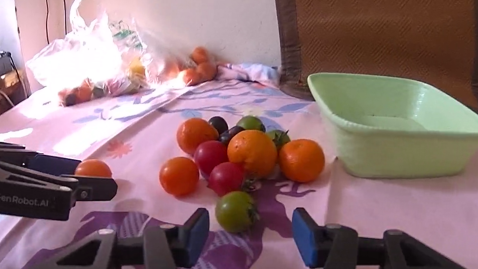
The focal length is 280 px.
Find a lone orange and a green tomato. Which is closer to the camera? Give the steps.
Lone orange: at (93, 169), depth ≈ 20.9 cm
Green tomato: at (236, 211), depth ≈ 16.7 cm
Depths: 16.7 < 20.9
Answer: green tomato
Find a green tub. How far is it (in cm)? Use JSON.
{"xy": [398, 140], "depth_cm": 18.3}
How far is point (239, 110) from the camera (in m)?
0.357
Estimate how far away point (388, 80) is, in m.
0.311
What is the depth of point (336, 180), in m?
0.215
